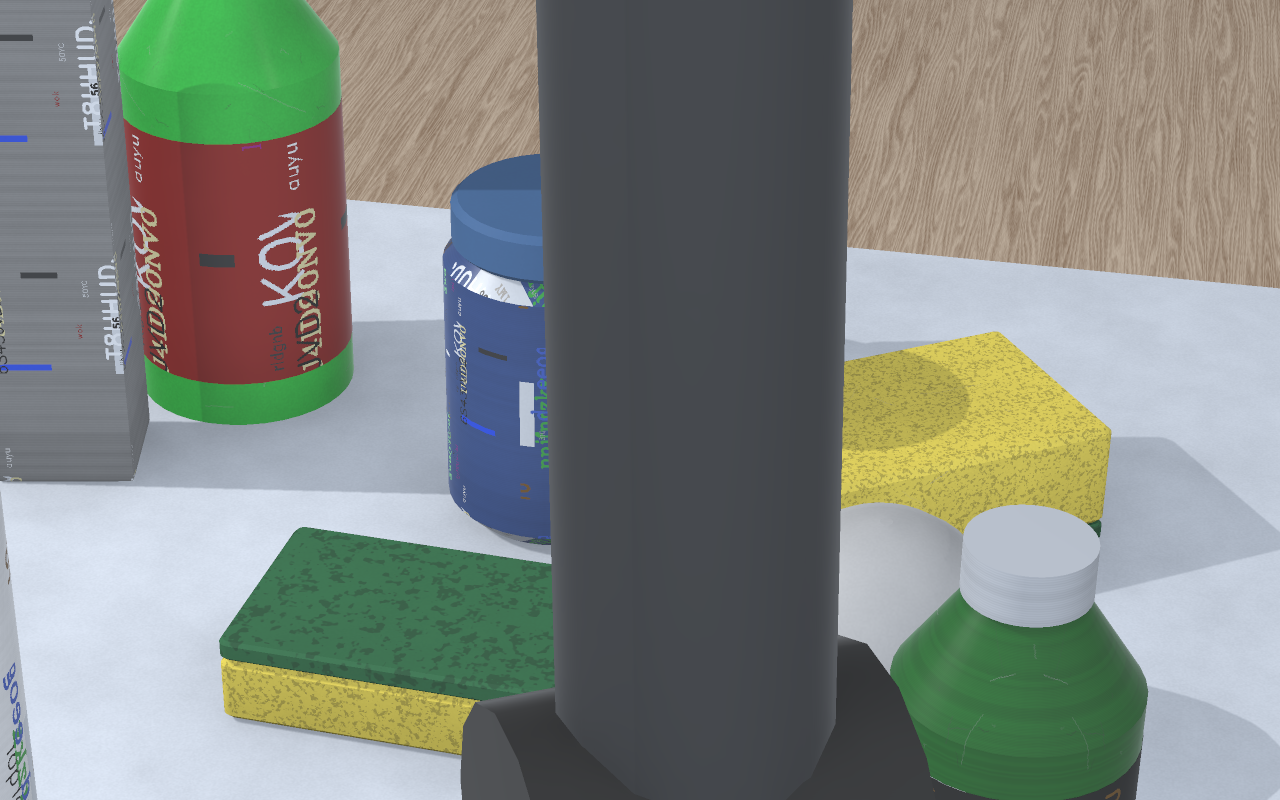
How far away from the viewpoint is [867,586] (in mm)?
712

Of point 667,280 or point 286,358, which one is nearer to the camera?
point 667,280

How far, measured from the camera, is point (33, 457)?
0.863 meters

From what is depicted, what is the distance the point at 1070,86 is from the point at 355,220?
5.901 feet

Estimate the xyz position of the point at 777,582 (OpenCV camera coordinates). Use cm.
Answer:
(2.1, 2.8, 42.1)

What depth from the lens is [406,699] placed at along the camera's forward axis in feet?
2.426

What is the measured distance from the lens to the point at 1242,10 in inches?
114.87

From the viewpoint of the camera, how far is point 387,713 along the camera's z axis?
2.439ft

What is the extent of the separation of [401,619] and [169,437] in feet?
0.549

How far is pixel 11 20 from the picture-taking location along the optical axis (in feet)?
2.598

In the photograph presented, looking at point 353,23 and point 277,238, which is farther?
point 353,23

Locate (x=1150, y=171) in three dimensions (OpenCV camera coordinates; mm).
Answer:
(470, -210, 2563)

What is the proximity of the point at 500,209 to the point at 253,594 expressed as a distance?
13.2cm

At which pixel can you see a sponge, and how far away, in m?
(386, 638), 0.749 m

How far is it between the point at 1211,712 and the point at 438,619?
21.4 centimetres

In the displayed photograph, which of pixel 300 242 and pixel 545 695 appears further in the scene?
pixel 300 242

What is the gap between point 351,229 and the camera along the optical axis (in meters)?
1.026

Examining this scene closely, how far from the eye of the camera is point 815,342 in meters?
0.409
